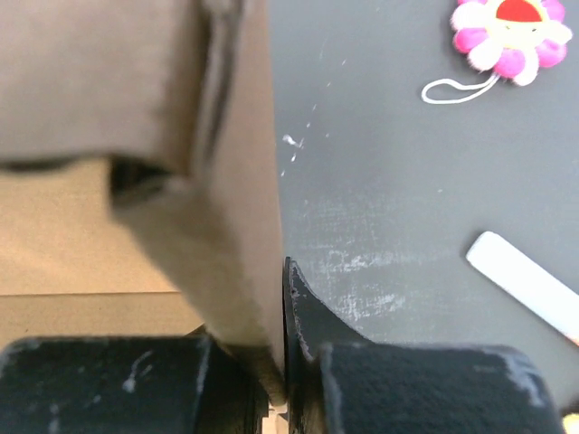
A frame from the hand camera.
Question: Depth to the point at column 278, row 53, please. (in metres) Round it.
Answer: It's roughly 0.22 m from the lens.

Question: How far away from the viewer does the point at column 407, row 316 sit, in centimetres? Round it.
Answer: 21 cm or so.

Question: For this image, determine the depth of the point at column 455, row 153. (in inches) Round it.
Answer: It's about 9 in away.

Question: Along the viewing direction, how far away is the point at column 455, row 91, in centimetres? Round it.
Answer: It's 22 cm away.

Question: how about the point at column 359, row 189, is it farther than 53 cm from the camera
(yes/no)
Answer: No

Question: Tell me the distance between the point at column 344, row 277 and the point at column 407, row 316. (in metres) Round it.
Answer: Close to 0.05 m.

